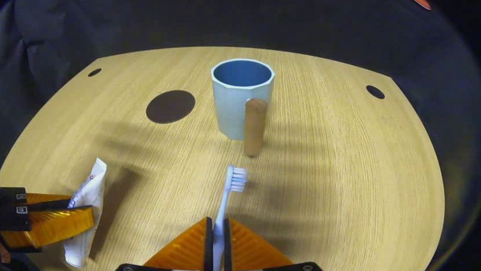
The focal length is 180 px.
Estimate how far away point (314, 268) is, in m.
0.060
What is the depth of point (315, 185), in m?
0.201
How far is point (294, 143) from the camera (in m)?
0.245
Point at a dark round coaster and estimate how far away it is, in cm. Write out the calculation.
Pixel: (170, 105)
Edge pixels: (145, 113), (195, 100)
Apparent size = √((195 - 145)² + (113 - 100)²) = 52 px
Actual size ≈ 9.6 cm
Distance = focal length · actual size / apparent size = 180 · 9.6 / 52 = 33.2 cm
